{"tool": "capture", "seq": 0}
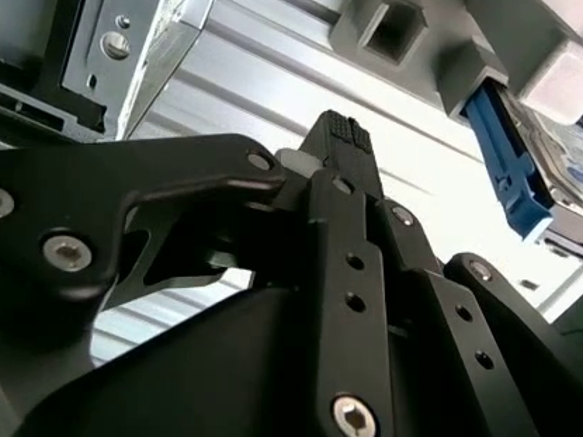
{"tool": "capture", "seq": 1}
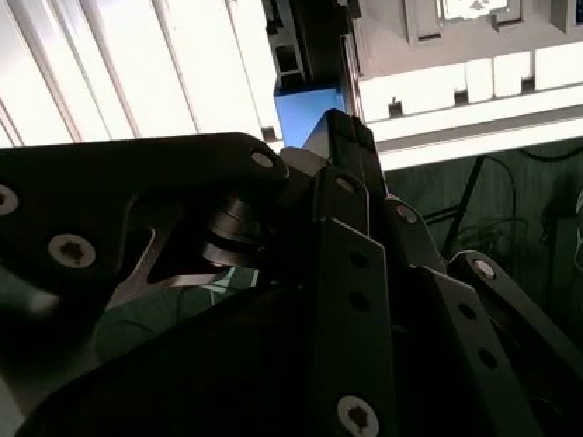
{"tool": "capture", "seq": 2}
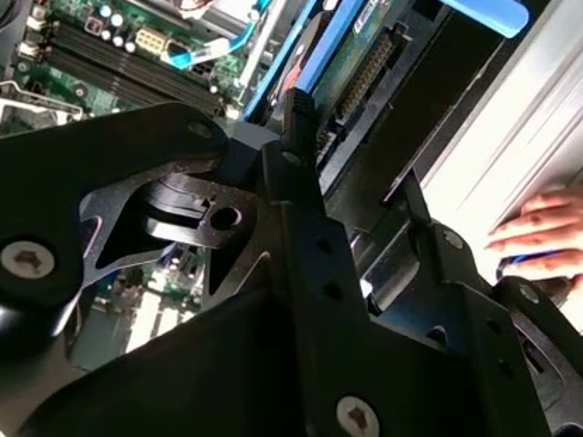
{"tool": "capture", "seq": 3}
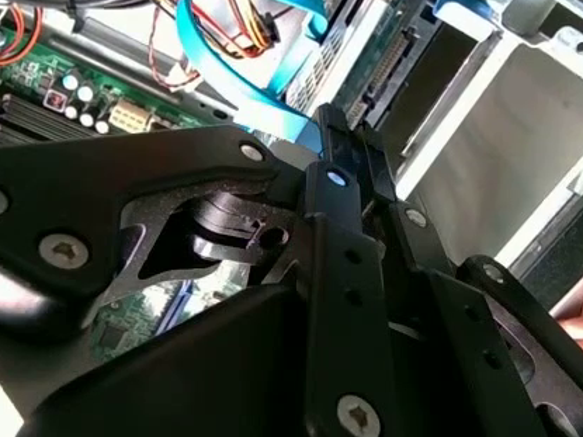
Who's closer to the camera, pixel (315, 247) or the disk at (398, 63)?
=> pixel (315, 247)
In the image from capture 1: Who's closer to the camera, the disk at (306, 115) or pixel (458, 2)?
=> the disk at (306, 115)
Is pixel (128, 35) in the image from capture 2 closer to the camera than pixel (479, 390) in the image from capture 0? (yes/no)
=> no
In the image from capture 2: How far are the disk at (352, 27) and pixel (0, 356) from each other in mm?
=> 125 mm
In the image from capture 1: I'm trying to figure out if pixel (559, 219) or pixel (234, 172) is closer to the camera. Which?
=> pixel (234, 172)
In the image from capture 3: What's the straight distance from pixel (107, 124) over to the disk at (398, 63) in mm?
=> 199 mm
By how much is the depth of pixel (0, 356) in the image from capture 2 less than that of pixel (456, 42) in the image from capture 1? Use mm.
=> 233 mm
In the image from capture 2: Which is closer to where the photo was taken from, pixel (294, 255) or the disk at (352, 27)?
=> pixel (294, 255)
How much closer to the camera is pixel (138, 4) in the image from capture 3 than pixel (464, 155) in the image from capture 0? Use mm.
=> 132 mm
